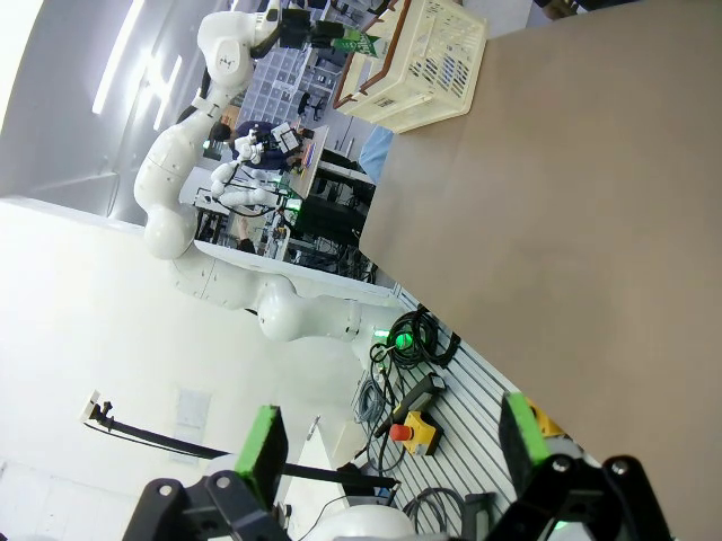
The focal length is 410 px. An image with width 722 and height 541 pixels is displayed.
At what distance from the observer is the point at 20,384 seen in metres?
1.196

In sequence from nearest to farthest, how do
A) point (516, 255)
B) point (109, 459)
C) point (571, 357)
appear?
1. point (571, 357)
2. point (516, 255)
3. point (109, 459)

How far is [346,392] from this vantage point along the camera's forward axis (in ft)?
4.833

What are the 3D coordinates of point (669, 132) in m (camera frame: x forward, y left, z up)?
(0.349, -0.374, 0.176)

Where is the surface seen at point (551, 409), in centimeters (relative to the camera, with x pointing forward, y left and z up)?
(47.4, -26.4, -16.6)

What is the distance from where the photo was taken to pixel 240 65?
73.7cm

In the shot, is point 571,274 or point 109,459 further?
point 109,459

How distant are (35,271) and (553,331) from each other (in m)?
1.517

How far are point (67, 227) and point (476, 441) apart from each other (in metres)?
1.354

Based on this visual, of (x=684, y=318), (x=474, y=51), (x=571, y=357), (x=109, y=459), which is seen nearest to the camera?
(x=684, y=318)

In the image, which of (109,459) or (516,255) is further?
(109,459)

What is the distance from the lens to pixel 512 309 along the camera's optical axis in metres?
0.602

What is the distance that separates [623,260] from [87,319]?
4.849 feet

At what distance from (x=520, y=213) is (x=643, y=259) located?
270mm

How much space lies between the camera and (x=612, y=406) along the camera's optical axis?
1.248 feet

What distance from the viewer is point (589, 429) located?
403 millimetres

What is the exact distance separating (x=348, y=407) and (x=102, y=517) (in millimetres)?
1197

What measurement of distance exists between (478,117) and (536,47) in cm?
22.0

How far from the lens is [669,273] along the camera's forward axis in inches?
13.38

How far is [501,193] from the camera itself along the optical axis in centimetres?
69.1

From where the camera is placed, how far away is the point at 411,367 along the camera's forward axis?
3.128 ft

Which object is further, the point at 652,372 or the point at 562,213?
the point at 562,213

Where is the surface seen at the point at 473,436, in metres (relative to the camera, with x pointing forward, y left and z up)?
(0.733, -0.241, -0.299)
